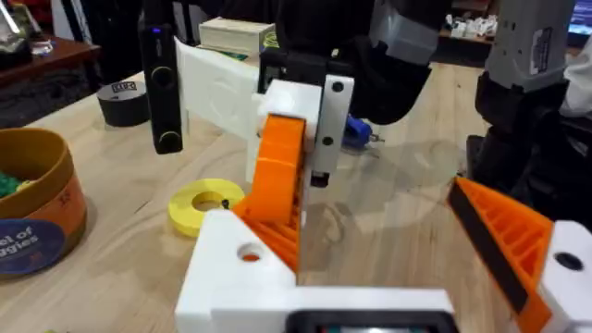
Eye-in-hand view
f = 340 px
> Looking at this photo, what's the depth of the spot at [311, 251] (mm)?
367
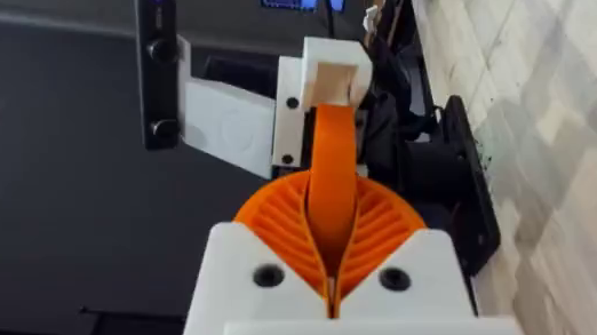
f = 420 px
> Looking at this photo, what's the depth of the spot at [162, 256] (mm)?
2412
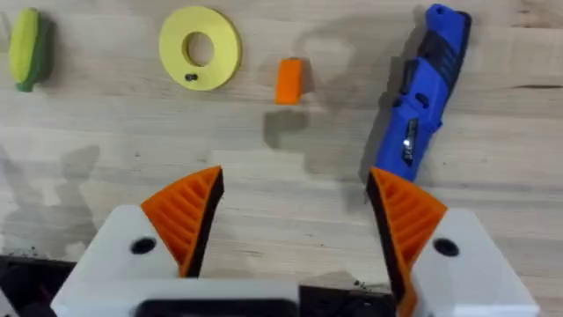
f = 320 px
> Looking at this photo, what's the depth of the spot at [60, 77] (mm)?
394
